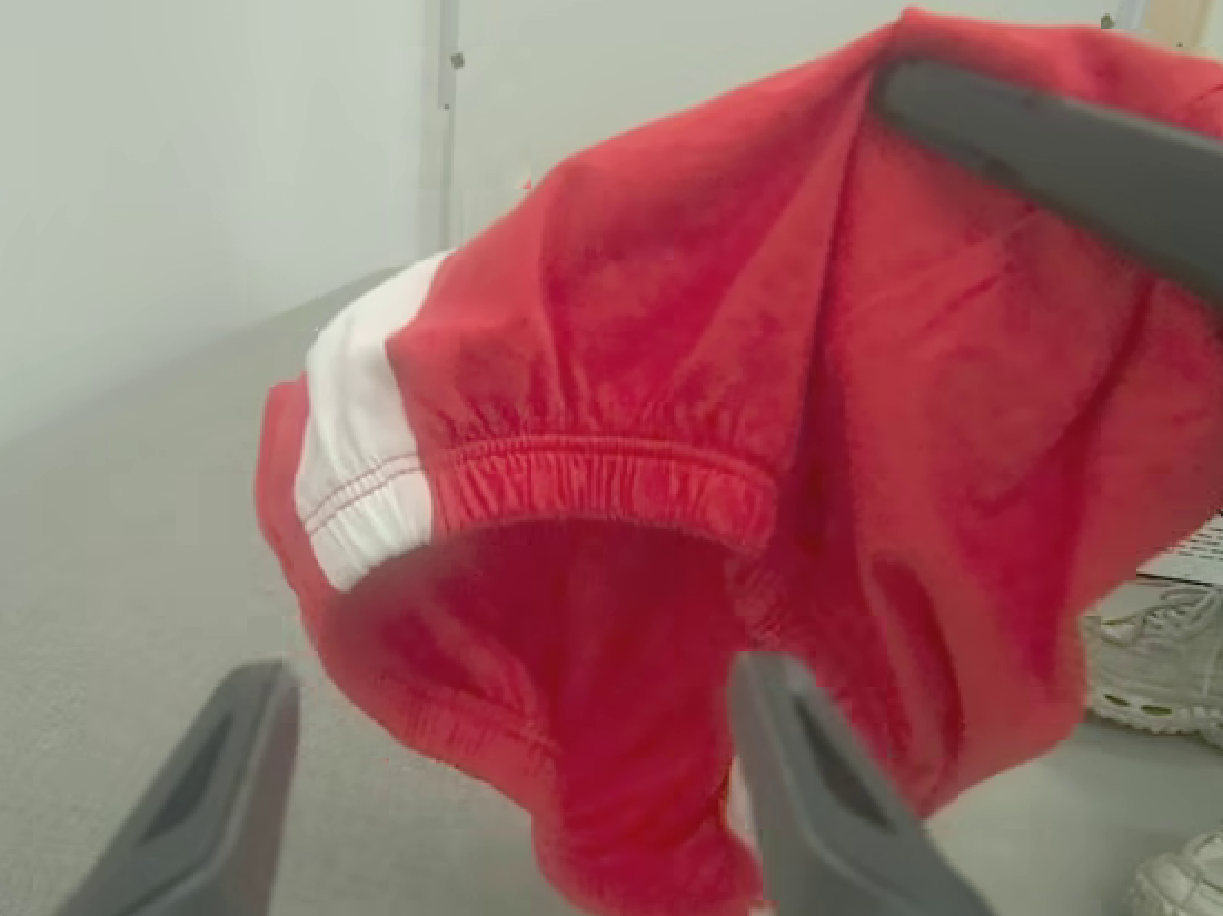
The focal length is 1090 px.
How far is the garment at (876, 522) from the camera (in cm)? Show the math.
True span ≈ 13.6 cm
Edges: (628, 135), (1026, 756)
Span in the image = sqrt((1026 - 628)^2 + (756 - 135)^2) = 738 px
Distance from the camera = focal length * true span / span in the image = 1090 * 13.6 / 738 = 20.1 cm
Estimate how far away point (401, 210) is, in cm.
163.3
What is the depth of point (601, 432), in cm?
19.8
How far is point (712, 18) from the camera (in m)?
1.55
